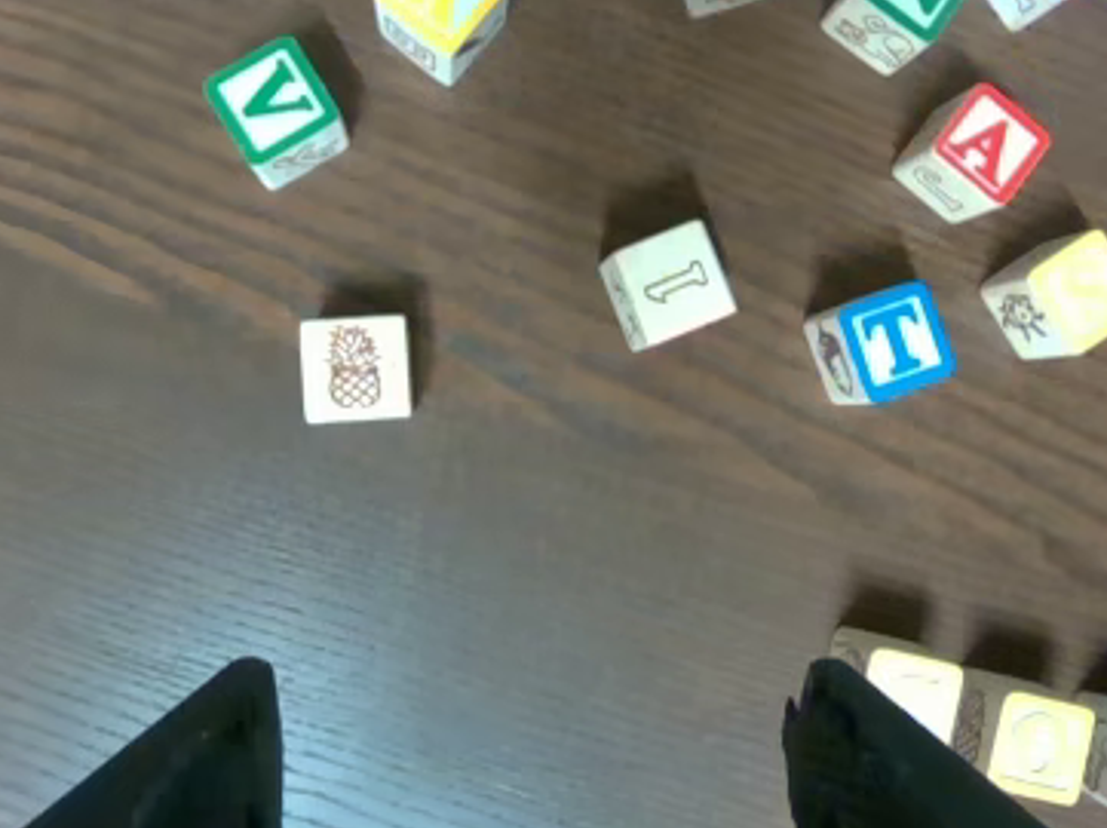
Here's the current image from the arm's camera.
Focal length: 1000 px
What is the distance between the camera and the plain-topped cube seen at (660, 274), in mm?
approx. 297 mm

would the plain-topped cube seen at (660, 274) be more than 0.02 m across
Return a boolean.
true

